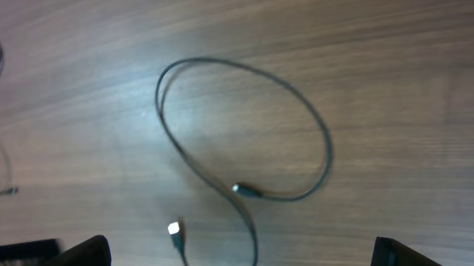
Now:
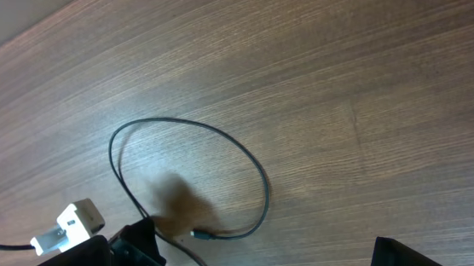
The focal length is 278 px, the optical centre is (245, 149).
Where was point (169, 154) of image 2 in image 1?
[224, 100]
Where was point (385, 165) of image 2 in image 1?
[470, 153]
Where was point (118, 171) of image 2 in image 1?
[161, 109]
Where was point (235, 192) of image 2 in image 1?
[292, 153]
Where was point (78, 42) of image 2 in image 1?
out of view
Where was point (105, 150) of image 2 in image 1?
[151, 83]
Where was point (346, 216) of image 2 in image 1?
[411, 199]
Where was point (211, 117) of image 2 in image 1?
[282, 66]
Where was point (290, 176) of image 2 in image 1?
[358, 146]
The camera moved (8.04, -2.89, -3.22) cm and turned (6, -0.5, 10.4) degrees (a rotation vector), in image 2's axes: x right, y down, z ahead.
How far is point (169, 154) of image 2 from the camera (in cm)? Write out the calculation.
In image 1: (224, 100)
Lens distortion: small
Corrected for the turn = (224, 100) rotated by (-6, 0.5, -10.4) degrees = (221, 134)
Shift in x = 221 − 169 = 52 px
Pixels from centre = 221 − 245 = -24 px
Depth = (focal length × move right − pixels from centre × move ahead) / shift = (278 × 8.04 − (-24) × (-3.22)) / 52 = (2235.12 − 77.28) / 52 = 2157.84 / 52 = 41.5 cm
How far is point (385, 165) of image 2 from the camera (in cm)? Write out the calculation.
In image 1: (470, 153)
Lens distortion: small
Corrected for the turn = (470, 153) rotated by (-6, 0.5, -10.4) degrees = (474, 141)
Shift in x = 474 − 385 = 89 px
Pixels from centre = 474 − 245 = 229 px
Depth = (focal length × move right − pixels from centre × move ahead) / shift = (278 × 8.04 − 229 × (-3.22)) / 89 = (2235.12 − (-737.38)) / 89 = 2972.5 / 89 = 33.4 cm
